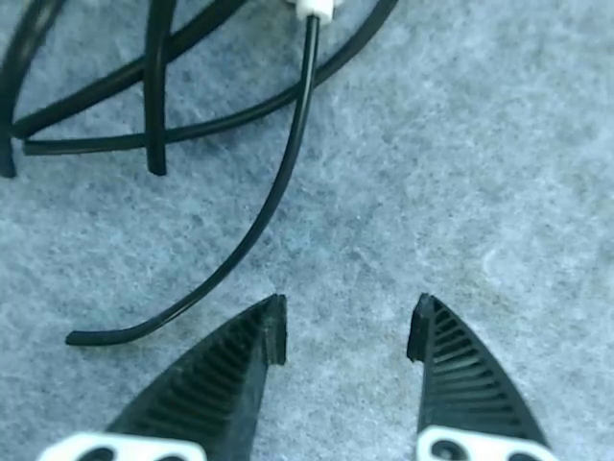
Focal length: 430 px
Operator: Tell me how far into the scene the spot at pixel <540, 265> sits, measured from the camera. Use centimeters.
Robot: Approx. 13.8cm.
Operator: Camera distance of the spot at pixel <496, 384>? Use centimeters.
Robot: Approx. 8.9cm.
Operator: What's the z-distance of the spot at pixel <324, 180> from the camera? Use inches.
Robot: Approx. 5.3in.
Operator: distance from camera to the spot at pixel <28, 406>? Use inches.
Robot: Approx. 5.4in.
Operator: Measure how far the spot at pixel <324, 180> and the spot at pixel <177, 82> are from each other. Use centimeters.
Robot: Approx. 5.3cm.
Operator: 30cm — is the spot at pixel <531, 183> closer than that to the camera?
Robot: Yep.
